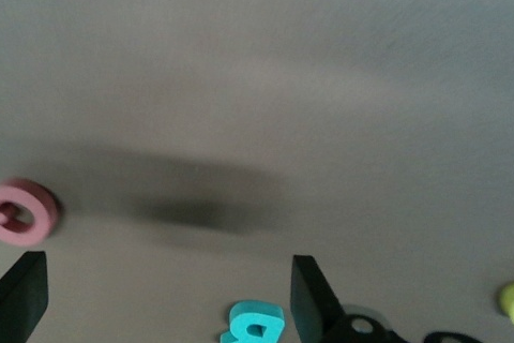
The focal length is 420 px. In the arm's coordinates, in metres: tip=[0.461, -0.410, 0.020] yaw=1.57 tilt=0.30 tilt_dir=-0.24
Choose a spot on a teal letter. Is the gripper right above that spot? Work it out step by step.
Teal letter: at (255, 322)
Spot straight below the gripper: (177, 231)
Offset right in the image ≈ 0.037 m
Offset up in the image ≈ -0.049 m
Image right, in the arm's axes = (cos(yaw), sin(yaw)) = (cos(1.57), sin(1.57)) = (0.001, 1.000)
Image up, in the arm's axes = (-sin(yaw), cos(yaw)) = (-1.000, 0.001)
Move = offset right * image right + offset up * image up = 0.037 * (0.001, 1.000) + (-0.049) * (-1.000, 0.001) = (0.049, 0.037) m
Goal = tip + move = (0.461, -0.410) + (0.049, 0.037) = (0.510, -0.373) m
Length of the move = sqrt(0.049^2 + 0.037^2) = 0.061 m
Lined up (within 0.02 m)? 0.061 >= 0.02, so no
